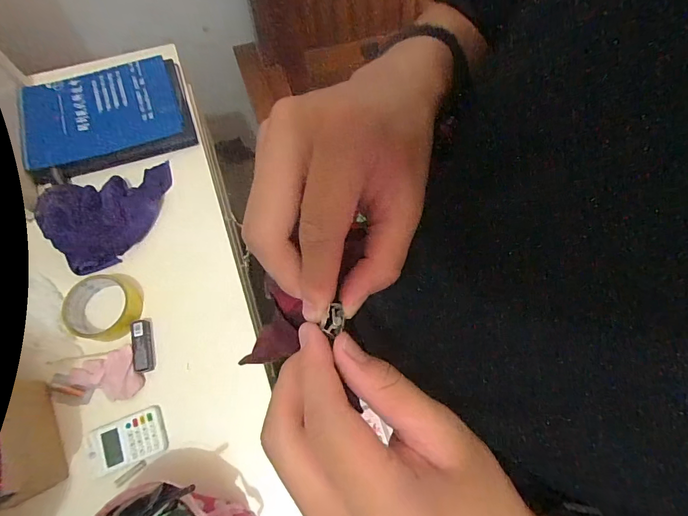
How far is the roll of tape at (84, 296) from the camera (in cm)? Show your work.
Edge pixels: (62, 307), (143, 307)
True size ≈ 11.0 cm
Size in pixels = 143 − 62 = 81 px
Focal length ≈ 380 px
Distance from the camera = focal length × true size / size in pixels = 380 × 11.0 / 81 = 51.6 cm
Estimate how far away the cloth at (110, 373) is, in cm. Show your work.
Edge pixels: (67, 379), (133, 355)
True size ≈ 9.0 cm
Size in pixels = √((133 − 67)² + (379 − 355)²) = 70 px
Distance from the camera = focal length × true size / size in pixels = 380 × 9.0 / 70 = 48.9 cm
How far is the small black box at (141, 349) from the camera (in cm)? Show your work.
Edge pixels: (140, 319), (145, 372)
True size ≈ 7.2 cm
Size in pixels = √((145 − 140)² + (372 − 319)²) = 53 px
Distance from the camera = focal length × true size / size in pixels = 380 × 7.2 / 53 = 51.6 cm
